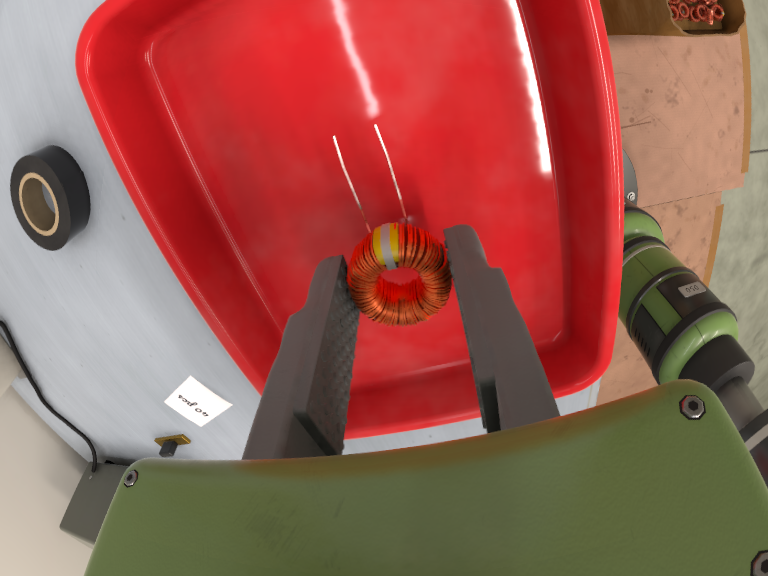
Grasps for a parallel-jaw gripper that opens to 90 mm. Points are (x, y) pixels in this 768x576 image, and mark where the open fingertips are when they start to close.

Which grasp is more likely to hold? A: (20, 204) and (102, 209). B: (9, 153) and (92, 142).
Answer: A

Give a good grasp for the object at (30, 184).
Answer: [[31, 135], [80, 253]]

